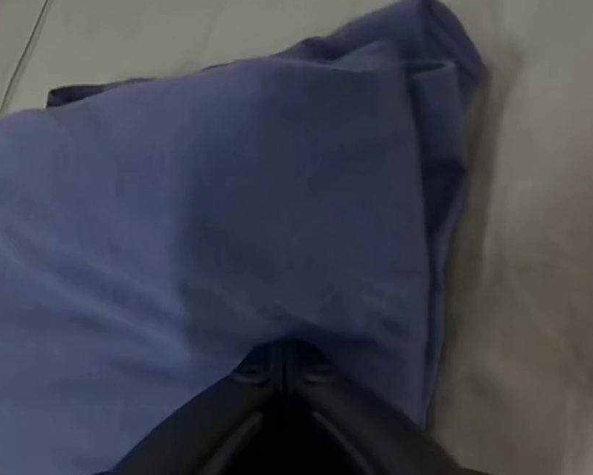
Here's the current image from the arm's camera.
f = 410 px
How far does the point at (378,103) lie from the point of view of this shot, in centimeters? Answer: approximately 9.6 centimeters
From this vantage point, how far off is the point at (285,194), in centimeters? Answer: approximately 9.9 centimeters
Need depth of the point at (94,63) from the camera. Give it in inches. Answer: approximately 8.0 inches
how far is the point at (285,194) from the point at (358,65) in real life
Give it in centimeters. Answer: approximately 3.8 centimeters
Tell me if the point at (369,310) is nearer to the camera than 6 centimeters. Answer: no
